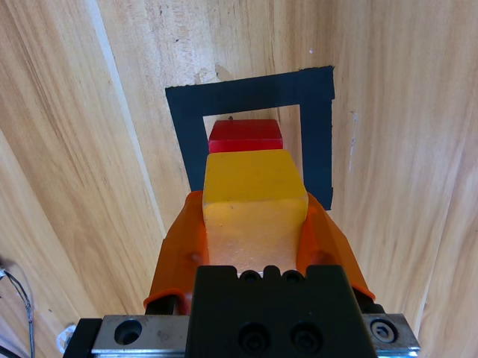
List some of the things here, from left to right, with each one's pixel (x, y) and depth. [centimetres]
red block: [226, 136], 16.1 cm
black tape square: [312, 89], 18.1 cm

